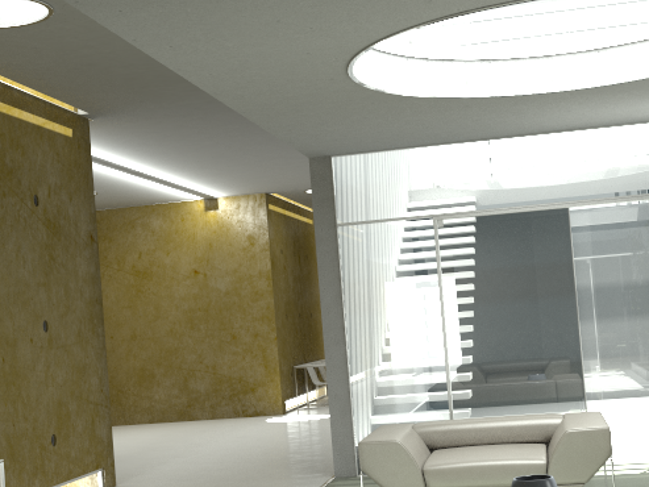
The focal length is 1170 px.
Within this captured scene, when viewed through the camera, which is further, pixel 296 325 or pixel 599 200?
pixel 296 325

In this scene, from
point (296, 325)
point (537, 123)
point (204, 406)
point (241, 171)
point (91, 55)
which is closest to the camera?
point (91, 55)

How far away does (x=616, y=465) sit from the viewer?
9134 millimetres

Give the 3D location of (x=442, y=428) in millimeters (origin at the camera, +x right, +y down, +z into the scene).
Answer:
(774, 1209, 7596)

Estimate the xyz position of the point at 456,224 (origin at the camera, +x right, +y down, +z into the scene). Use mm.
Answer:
(1082, -155, 9626)

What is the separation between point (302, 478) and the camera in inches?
387

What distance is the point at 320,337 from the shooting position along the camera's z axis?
20605mm

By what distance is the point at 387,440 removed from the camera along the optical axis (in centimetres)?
693

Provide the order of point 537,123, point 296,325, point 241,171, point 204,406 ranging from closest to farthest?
point 537,123 → point 241,171 → point 204,406 → point 296,325

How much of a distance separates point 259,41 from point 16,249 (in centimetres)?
378

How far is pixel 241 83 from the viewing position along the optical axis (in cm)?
671

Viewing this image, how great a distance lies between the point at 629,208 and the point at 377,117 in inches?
96.5

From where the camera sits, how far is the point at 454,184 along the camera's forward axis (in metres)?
9.69

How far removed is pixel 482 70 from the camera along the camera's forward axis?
7.71 m

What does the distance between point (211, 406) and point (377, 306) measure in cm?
808

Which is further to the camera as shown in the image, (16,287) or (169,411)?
(169,411)

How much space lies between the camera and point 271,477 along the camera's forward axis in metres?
10.1

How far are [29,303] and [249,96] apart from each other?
114 inches

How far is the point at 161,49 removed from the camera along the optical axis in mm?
5762

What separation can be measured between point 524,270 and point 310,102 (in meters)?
2.91

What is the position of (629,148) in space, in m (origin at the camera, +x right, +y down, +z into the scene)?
(2.46, -0.77, 9.44)

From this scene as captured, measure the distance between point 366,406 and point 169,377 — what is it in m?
8.21
